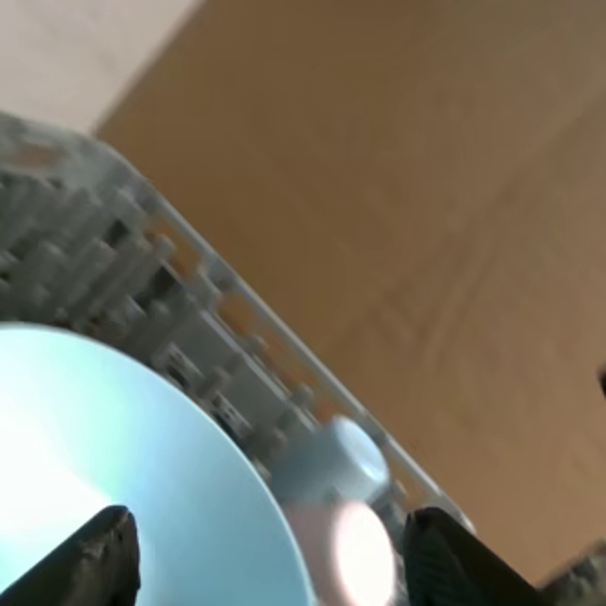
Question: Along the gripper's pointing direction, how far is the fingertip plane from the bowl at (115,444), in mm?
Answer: ~81 millimeters

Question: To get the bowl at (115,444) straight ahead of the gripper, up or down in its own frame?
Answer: down

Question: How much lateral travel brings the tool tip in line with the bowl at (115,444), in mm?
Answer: left: 50 millimeters

